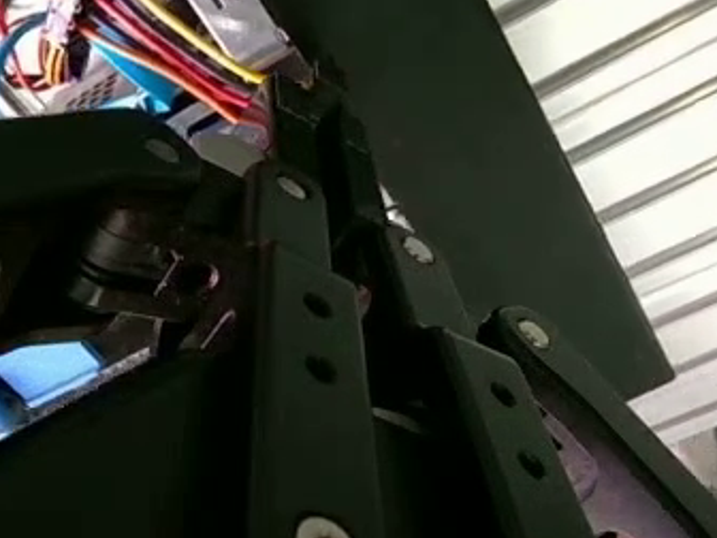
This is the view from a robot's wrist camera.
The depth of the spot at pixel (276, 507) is 6.7 centimetres.
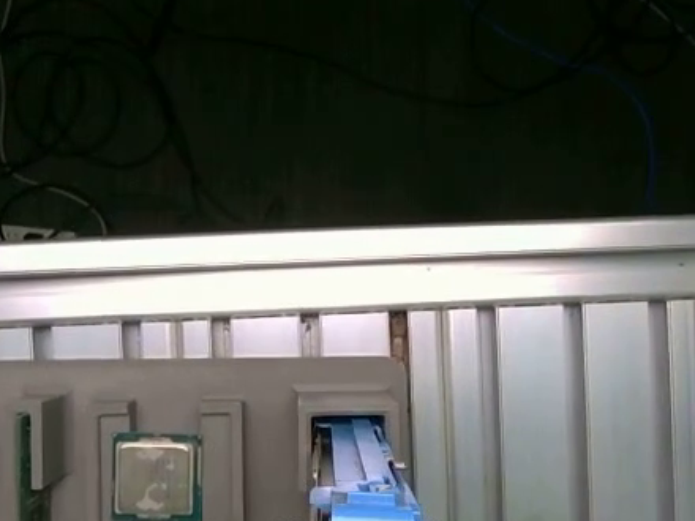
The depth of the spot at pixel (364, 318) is 28.2 centimetres.
